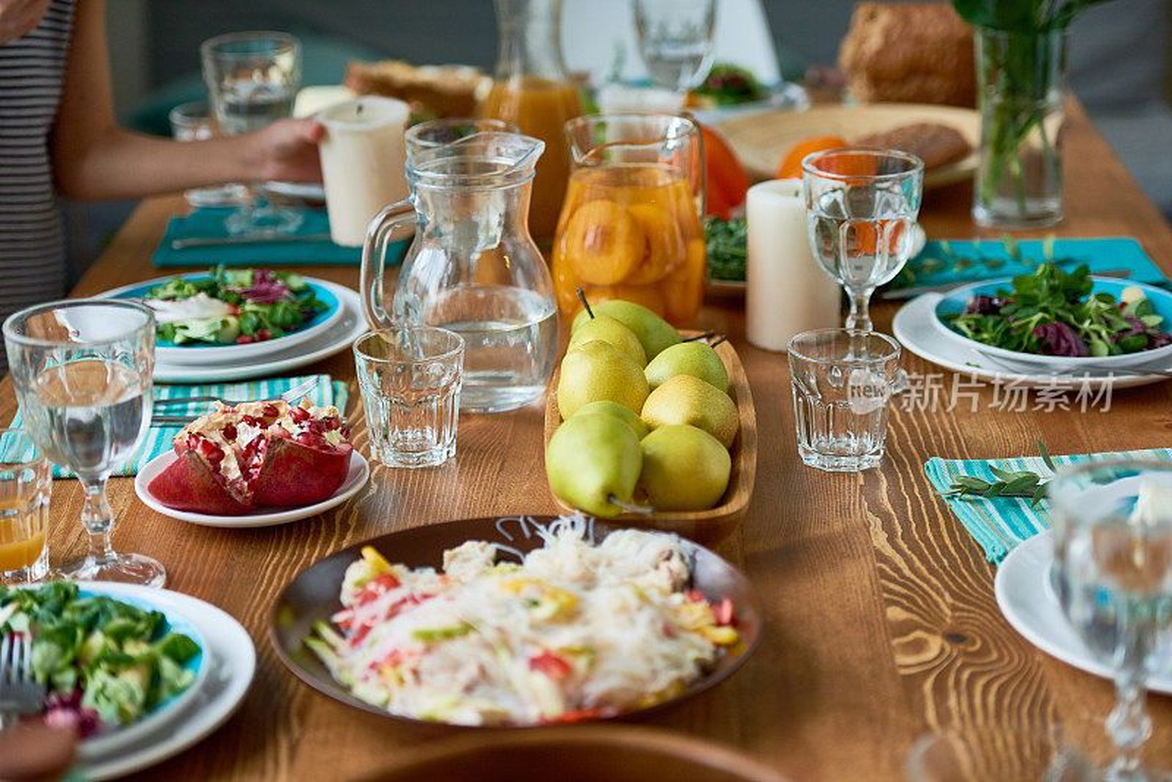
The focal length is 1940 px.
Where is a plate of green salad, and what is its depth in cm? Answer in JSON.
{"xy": [233, 314], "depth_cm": 176.5}
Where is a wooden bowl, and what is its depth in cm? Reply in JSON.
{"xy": [737, 481], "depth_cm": 144.6}
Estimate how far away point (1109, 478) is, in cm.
118.6
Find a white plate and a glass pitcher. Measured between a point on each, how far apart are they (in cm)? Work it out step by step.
White plate: pixel (238, 349), depth ≈ 172.1 cm
Glass pitcher: pixel (470, 265), depth ≈ 165.4 cm
Gap in the image plane ≈ 22.1 cm
Depth gap = 172.1 - 165.4 = 6.7 cm
Total distance = sqrt(gap in the image plane^2 + depth gap^2) = sqrt(22.1^2 + 6.7^2) = 23.1 cm
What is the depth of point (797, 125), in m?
2.408
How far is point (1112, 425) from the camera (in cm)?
159.3
